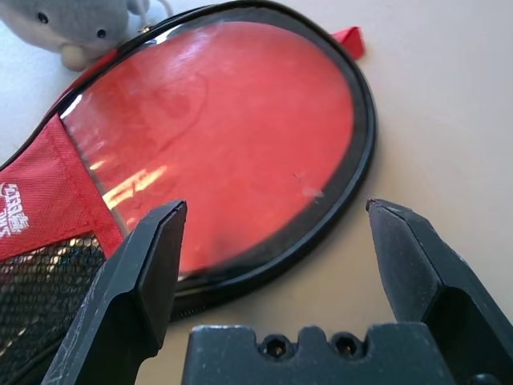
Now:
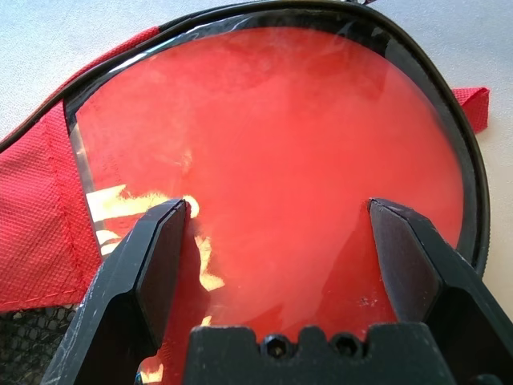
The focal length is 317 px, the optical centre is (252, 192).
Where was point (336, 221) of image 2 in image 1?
[273, 152]
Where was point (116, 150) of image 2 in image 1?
[102, 140]
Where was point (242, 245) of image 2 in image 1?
[206, 182]
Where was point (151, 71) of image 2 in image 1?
[120, 84]
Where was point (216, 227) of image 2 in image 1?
[185, 175]
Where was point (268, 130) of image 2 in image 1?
[213, 104]
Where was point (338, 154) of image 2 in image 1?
[267, 108]
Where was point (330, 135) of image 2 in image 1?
[259, 97]
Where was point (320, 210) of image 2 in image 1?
[260, 147]
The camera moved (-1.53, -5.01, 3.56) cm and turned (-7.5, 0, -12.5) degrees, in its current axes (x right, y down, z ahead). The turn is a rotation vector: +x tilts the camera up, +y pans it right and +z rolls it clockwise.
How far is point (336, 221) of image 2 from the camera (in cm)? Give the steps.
Match in image 1: (273, 152)
Lens distortion: small
With the camera's turn undone = (273, 152) rotated by (7.5, 0, 12.5) degrees = (286, 115)
Disparity in y = 115 − 221 = -106 px
Pixels from centre = 115 − 192 = -77 px
Depth = (focal length × move down − pixels from centre × move ahead) / disparity = (317 × (-5.01) − (-77) × 3.56) / (-106) = (-1588.17 − (-274.12)) / (-106) = -1314.05 / (-106) = 12.4 cm
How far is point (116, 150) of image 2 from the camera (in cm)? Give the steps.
Match in image 1: (102, 140)
Lens distortion: small
With the camera's turn undone = (102, 140) rotated by (7.5, 0, 12.5) degrees = (116, 64)
Disparity in y = 64 − 150 = -86 px
Pixels from centre = 64 − 192 = -128 px
Depth = (focal length × move down − pixels from centre × move ahead) / disparity = (317 × (-5.01) − (-128) × 3.56) / (-86) = (-1588.17 − (-455.68)) / (-86) = -1132.49 / (-86) = 13.2 cm
